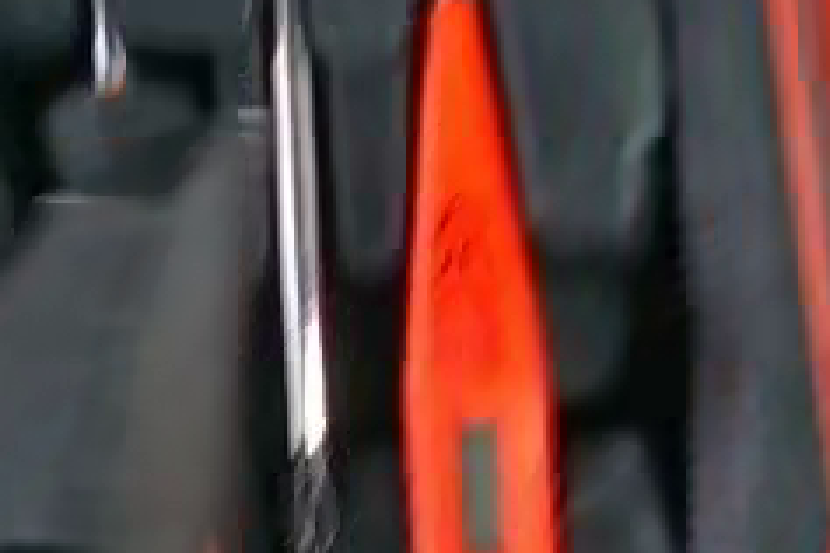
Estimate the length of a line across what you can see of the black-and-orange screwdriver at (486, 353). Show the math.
True size ≈ 1.7 cm
Opposite edges: (409, 358), (549, 350)
Size in pixels = sqrt((549 - 409)^2 + (358 - 350)^2) = 140 px
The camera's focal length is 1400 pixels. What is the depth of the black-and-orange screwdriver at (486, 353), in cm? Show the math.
Distance from the camera = focal length * true size / size in pixels = 1400 * 1.7 / 140 = 17.0 cm
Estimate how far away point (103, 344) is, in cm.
7.4
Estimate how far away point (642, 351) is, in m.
0.170
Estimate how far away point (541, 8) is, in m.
0.167
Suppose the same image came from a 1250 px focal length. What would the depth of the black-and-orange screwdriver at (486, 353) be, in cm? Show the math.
Distance from the camera = focal length * true size / size in pixels = 1250 * 1.7 / 140 = 15.2 cm
